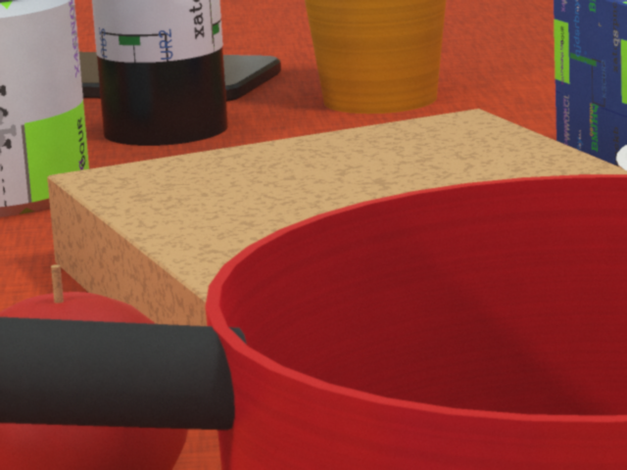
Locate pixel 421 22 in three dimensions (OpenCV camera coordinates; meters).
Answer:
(0.052, -0.102, 1.015)

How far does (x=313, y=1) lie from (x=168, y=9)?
84 millimetres

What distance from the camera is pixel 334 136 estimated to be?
0.841 meters

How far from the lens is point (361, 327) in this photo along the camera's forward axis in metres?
0.533

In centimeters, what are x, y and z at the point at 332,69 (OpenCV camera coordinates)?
(0.9, -8.1, 102.8)

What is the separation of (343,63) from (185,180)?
9.80 inches

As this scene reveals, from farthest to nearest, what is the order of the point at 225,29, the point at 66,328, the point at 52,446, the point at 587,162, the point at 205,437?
the point at 225,29 > the point at 587,162 > the point at 205,437 > the point at 52,446 > the point at 66,328

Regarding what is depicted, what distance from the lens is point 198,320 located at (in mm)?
661

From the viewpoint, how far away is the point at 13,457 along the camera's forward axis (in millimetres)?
553

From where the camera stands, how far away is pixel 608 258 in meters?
0.546

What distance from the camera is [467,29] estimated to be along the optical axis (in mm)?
1211

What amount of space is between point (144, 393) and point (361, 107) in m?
0.605

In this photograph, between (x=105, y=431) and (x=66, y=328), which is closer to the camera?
(x=66, y=328)

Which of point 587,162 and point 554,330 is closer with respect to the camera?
point 554,330

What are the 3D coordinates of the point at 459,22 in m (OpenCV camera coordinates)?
(0.086, -0.125, 1.235)

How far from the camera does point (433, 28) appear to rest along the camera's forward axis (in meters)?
1.023

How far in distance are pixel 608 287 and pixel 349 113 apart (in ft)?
1.614

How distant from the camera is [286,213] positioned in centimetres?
73.8

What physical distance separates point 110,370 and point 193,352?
18mm

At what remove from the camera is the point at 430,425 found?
1.290ft

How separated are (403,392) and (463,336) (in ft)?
0.071

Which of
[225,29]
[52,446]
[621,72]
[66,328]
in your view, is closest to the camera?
[66,328]

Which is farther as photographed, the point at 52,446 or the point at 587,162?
the point at 587,162
